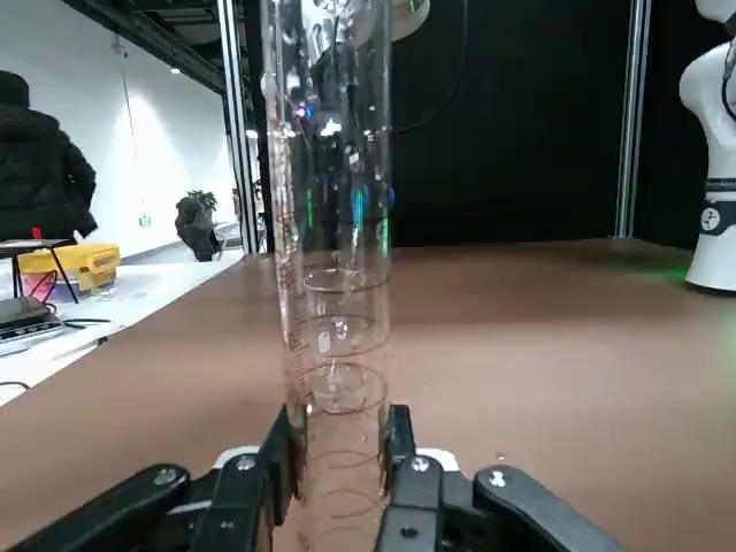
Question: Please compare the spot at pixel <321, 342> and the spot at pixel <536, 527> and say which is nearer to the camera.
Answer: spot at pixel <536, 527>

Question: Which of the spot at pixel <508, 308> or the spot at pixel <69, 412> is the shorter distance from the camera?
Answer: spot at pixel <69, 412>

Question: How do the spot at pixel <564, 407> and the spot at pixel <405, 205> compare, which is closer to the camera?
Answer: spot at pixel <564, 407>

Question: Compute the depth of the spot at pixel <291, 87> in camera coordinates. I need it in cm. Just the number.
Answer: 10.8

